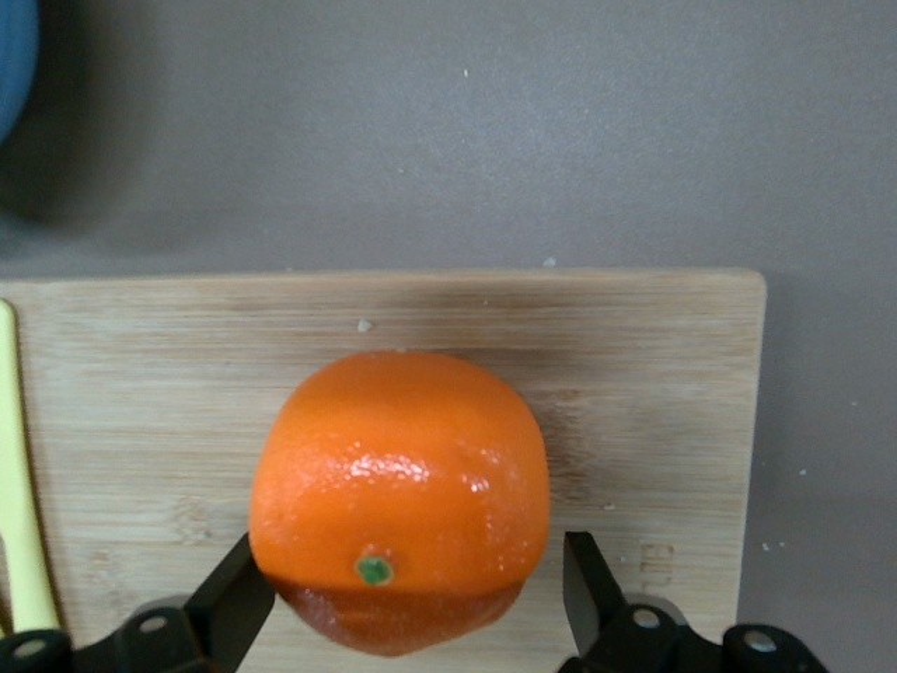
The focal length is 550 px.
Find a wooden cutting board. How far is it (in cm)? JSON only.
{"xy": [160, 379], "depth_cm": 17.3}
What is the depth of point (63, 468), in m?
0.182
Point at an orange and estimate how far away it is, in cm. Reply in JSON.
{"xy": [400, 505], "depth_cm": 11.1}
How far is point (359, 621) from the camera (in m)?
0.118
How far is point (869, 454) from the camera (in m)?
0.172
